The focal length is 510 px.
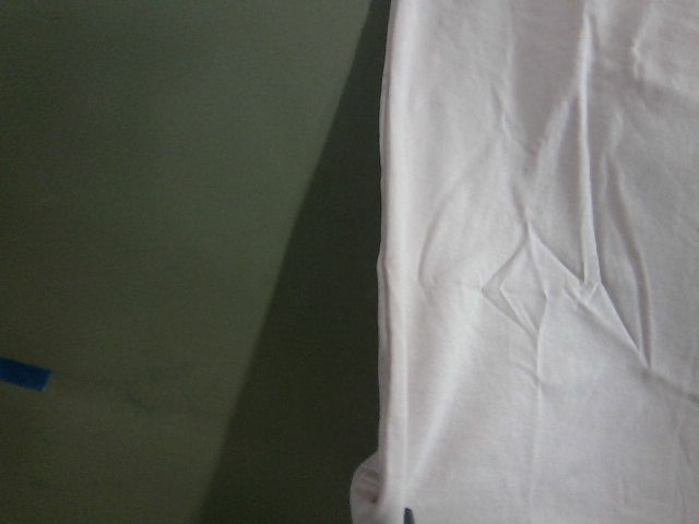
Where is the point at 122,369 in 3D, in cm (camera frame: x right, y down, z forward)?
(-9.6, 4.4, 21.4)

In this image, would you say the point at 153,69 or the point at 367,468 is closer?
the point at 367,468

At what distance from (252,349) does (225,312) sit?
0.066 feet

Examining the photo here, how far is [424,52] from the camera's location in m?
0.238

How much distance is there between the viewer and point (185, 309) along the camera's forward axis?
219 mm

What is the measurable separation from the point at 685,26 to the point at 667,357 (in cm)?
16.4

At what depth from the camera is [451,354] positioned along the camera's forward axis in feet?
0.740

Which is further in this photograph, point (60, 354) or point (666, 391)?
point (666, 391)

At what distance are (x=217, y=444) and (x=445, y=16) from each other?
0.220 meters

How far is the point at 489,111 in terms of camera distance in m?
0.239

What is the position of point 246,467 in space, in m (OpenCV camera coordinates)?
(-0.044, 0.086, 0.216)

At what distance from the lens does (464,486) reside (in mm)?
222

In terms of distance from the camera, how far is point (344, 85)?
233mm

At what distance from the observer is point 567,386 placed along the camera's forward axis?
23.2cm

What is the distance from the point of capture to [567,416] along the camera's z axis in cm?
23.1

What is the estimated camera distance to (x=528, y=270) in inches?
9.16

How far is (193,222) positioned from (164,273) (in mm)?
26

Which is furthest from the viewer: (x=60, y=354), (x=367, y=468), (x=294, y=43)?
(x=294, y=43)

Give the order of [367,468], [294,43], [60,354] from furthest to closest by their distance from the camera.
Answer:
[294,43] → [60,354] → [367,468]

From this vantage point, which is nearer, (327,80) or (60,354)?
(60,354)

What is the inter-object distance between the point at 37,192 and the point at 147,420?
10.8 centimetres

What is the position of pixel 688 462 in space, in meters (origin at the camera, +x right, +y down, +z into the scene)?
(0.157, 0.092, 0.234)

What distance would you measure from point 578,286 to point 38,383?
0.239m
